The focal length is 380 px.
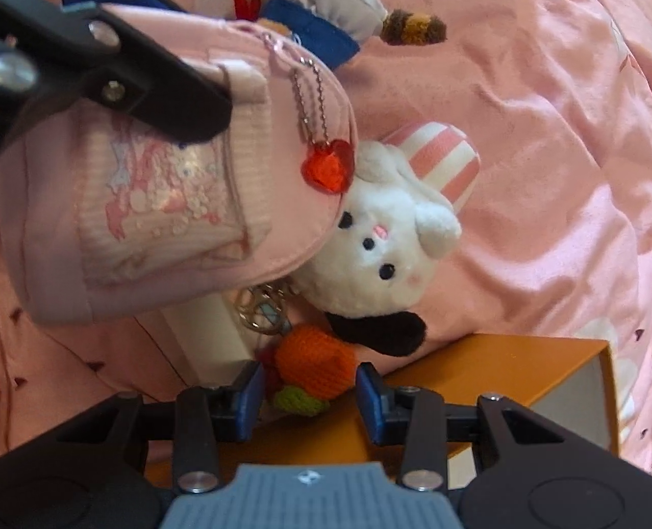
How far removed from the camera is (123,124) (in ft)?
0.249

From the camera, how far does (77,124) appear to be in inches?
2.68

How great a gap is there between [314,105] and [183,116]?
48 millimetres

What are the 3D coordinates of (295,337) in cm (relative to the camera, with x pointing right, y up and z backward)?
(-1.5, -3.7, -19.1)

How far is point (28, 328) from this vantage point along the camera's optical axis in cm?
16.5

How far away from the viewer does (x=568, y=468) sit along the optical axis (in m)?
0.052

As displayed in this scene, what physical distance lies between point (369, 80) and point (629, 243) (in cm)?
24.3

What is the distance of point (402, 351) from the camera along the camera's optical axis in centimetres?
17.7

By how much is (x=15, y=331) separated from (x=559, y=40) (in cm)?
40.7

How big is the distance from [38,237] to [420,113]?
18.5 centimetres

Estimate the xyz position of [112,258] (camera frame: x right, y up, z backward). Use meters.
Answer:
(-0.050, 0.002, -0.081)

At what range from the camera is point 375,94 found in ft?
0.619

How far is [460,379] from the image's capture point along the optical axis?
176mm

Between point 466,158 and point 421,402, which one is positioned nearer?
point 421,402

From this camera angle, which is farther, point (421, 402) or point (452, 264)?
point (452, 264)

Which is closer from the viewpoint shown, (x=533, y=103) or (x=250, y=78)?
(x=250, y=78)

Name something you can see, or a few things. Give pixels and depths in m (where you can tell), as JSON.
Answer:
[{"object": "orange box", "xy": [496, 371], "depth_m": 0.167}, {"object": "white bunny plush", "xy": [383, 248], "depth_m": 0.151}, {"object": "pouch", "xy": [164, 191], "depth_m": 0.087}, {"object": "red heart charm", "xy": [328, 166], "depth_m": 0.126}, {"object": "orange knitted carrot", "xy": [318, 363], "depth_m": 0.180}, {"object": "keyring", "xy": [262, 312]}]

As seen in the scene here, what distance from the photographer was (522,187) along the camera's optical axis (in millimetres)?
211
